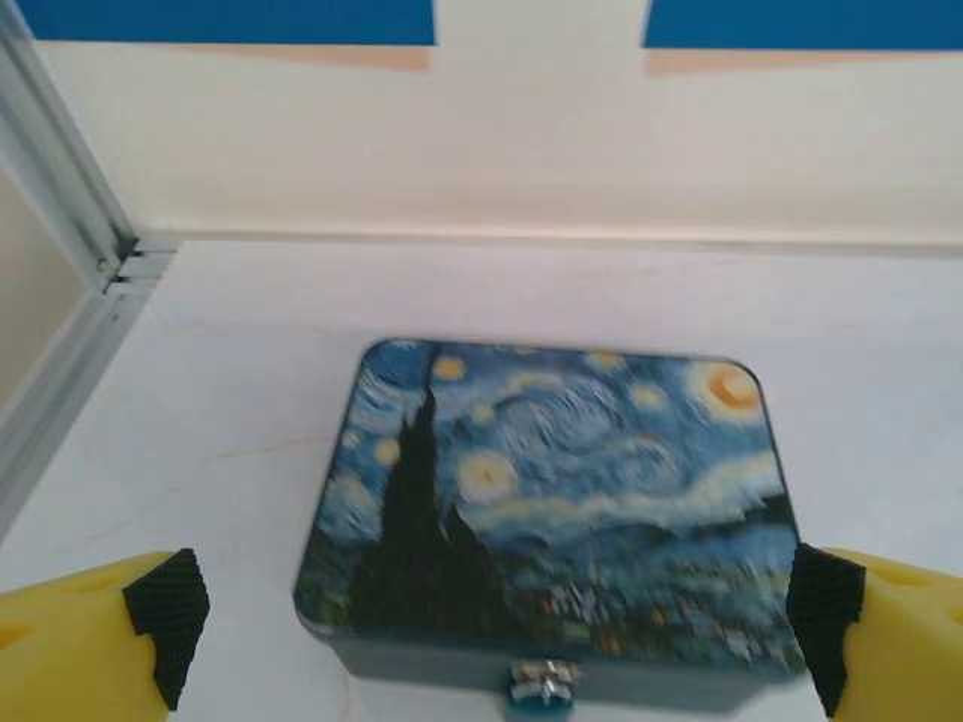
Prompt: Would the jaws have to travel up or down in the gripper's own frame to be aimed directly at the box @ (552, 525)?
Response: down

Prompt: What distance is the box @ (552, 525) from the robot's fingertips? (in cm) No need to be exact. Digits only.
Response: 12

